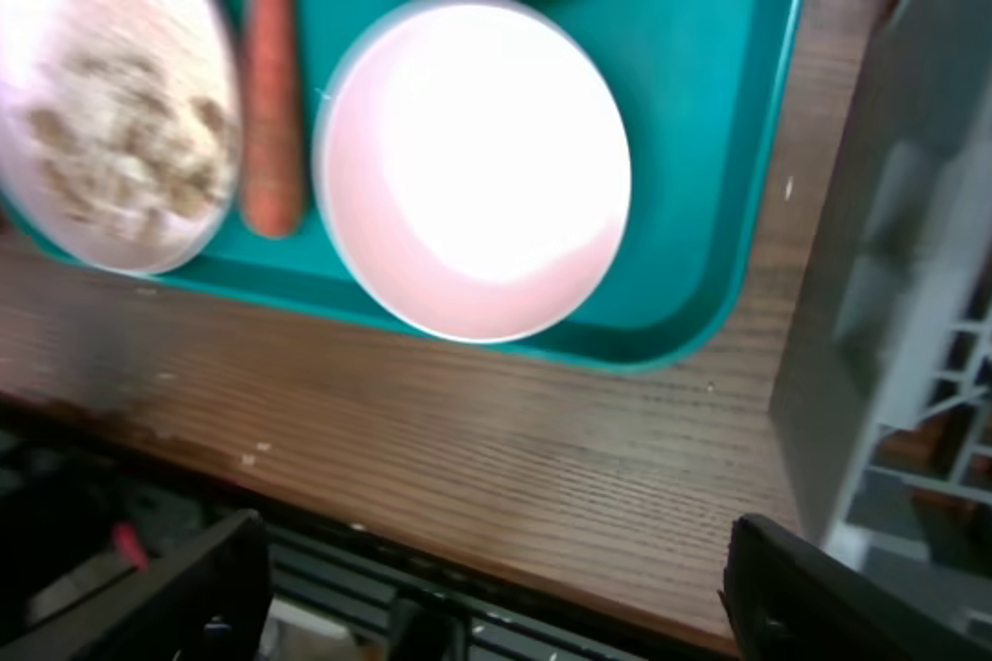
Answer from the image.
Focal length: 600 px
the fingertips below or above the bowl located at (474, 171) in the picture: Below
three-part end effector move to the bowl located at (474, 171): Left 1.0 cm / up 2.8 cm / forward 17.7 cm
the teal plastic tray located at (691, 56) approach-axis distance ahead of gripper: 16.8 cm
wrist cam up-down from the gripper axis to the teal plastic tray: Up 7.2 cm
